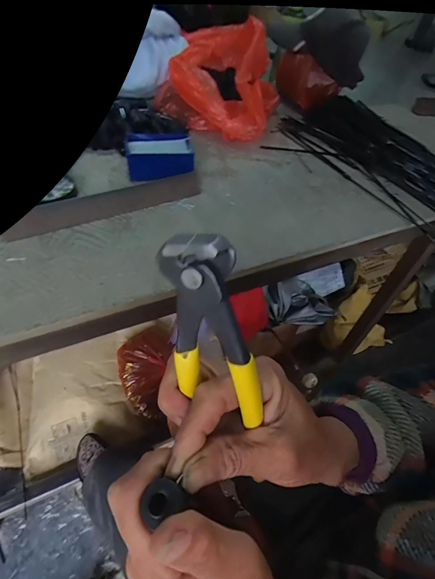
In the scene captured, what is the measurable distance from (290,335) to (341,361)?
21.7 centimetres

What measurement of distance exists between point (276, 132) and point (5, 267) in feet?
2.228

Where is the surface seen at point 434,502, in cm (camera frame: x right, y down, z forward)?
(15.6, 15.3, 22.4)

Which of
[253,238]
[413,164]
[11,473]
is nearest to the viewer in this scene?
[253,238]

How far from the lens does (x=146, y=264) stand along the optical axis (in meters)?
0.396

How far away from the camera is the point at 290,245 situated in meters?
0.450

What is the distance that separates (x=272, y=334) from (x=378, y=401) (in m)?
0.790

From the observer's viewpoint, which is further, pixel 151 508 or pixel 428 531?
pixel 428 531

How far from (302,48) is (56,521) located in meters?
1.433

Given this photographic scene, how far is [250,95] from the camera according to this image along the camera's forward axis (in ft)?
2.059

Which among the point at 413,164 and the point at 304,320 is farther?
the point at 304,320

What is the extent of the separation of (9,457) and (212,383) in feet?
3.655

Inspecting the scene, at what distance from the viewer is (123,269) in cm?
38.7

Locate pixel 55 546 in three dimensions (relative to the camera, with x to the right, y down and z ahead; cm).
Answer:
(-42.8, 68.1, 82.3)

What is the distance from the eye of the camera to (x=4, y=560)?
794mm

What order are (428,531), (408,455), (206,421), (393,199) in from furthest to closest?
(393,199) > (408,455) > (428,531) > (206,421)

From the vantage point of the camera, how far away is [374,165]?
659 millimetres

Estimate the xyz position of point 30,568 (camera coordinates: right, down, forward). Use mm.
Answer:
(-475, 708, 790)

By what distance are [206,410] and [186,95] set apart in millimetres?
690

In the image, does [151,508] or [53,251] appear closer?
[151,508]

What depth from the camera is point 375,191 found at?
0.589 m

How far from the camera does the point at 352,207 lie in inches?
21.37

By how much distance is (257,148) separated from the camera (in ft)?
2.187
